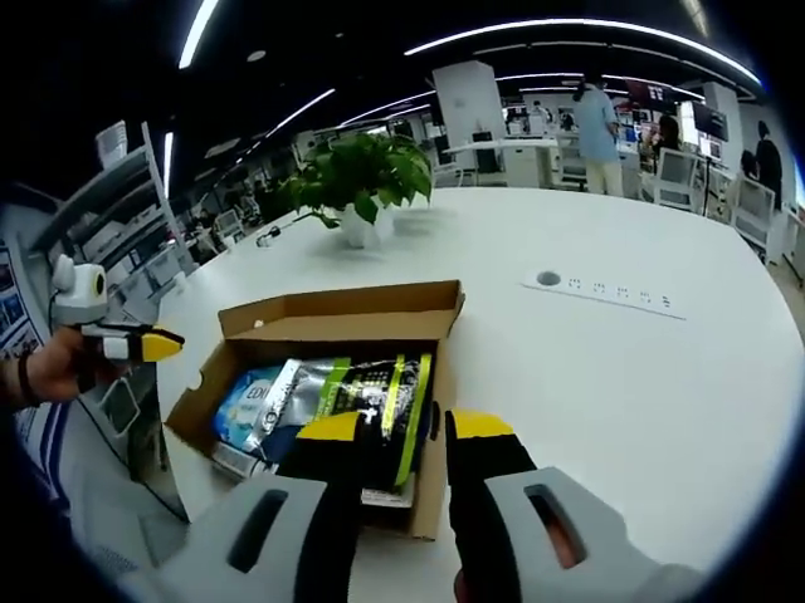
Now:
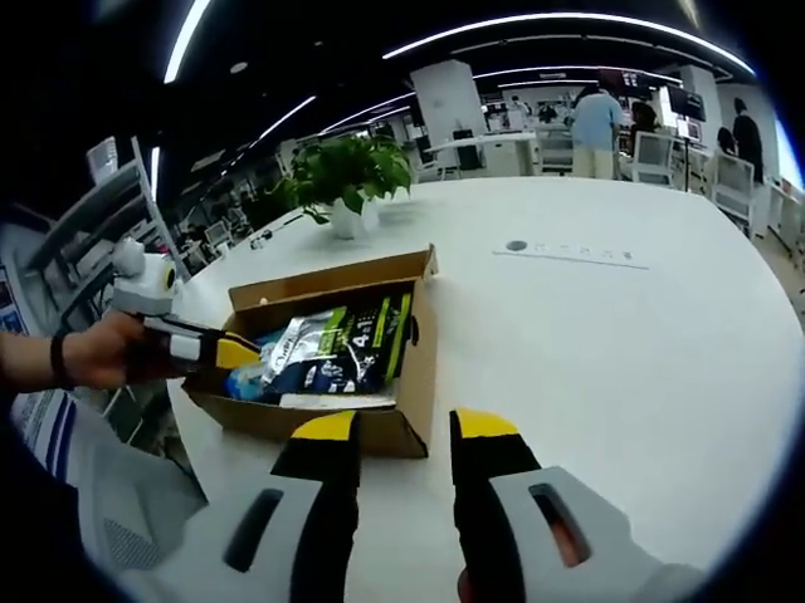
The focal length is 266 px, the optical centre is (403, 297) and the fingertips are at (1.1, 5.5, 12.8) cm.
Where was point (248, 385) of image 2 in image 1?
[238, 428]
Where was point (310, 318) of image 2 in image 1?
[308, 365]
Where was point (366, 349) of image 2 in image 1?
[375, 428]
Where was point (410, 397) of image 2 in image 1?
[426, 502]
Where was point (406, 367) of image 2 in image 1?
[425, 467]
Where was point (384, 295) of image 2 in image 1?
[398, 351]
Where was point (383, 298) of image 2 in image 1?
[396, 354]
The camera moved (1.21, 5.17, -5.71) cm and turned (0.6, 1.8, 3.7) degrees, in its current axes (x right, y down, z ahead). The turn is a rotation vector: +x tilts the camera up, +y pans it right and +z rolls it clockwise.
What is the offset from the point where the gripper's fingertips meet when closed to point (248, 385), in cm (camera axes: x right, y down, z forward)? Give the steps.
Match in image 1: (238, 428)
Lens distortion: too large to triangulate
Estimated depth ≈ 28.1 cm
Right of the camera ≈ -19.6 cm
Down from the camera ≈ 11.1 cm
Offset = (right, down, depth) − fingertips = (-19.6, 11.1, 28.1) − (1.1, 5.5, 12.8) = (-20.7, 5.6, 15.3) cm
Would closing now pinch that exact spot? no
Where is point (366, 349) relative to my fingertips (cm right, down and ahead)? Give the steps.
Match in image 1: (375, 428)
Lens distortion: too large to triangulate
Estimated depth ≈ 23.0 cm
Right of the camera ≈ -3.3 cm
Down from the camera ≈ 4.7 cm
Offset = (right, down, depth) − fingertips = (-3.3, 4.7, 23.0) − (1.1, 5.5, 12.8) = (-4.4, -0.8, 10.2) cm
Would closing now pinch that exact spot? no
